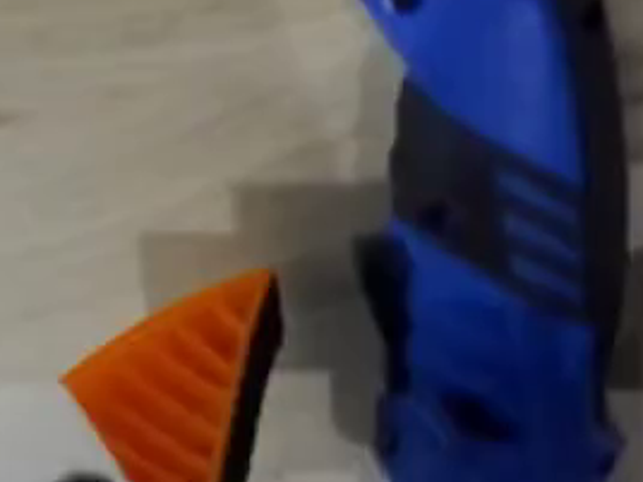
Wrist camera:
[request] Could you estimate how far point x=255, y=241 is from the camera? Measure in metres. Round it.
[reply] 0.18 m
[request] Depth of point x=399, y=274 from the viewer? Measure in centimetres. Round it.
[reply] 17 cm
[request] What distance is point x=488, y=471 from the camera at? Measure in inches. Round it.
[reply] 6 in
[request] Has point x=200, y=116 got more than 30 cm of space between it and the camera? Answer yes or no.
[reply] No
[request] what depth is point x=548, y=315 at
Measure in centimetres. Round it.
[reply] 15 cm
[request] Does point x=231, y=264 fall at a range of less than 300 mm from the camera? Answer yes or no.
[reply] Yes
